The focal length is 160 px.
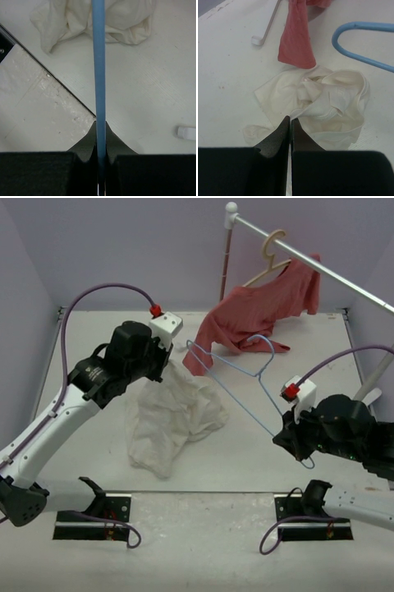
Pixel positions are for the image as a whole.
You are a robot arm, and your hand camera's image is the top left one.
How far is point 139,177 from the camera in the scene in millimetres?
30

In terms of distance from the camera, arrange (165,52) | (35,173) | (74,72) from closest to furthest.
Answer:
(35,173) < (165,52) < (74,72)

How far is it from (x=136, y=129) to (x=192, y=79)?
0.190 meters

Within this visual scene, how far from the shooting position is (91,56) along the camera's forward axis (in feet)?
1.467

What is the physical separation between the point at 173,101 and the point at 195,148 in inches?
4.98

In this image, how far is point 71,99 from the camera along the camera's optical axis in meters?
0.448

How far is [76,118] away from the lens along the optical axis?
1.453 ft

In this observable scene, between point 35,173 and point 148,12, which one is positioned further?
point 148,12

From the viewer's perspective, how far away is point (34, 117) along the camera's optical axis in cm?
46.5

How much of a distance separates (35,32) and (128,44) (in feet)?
0.913

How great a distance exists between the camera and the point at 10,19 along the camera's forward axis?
498 mm

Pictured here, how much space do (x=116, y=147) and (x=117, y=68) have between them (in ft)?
1.199

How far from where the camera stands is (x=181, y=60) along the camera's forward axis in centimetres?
40.3

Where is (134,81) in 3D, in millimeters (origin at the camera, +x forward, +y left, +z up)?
(423, -96, 43)

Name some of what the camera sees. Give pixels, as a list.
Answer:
- t-shirt [107,17]

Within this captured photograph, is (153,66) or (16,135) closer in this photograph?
(153,66)

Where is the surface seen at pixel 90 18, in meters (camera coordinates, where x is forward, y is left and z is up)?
(0.381, 0.019, 0.189)

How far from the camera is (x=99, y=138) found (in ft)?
0.283
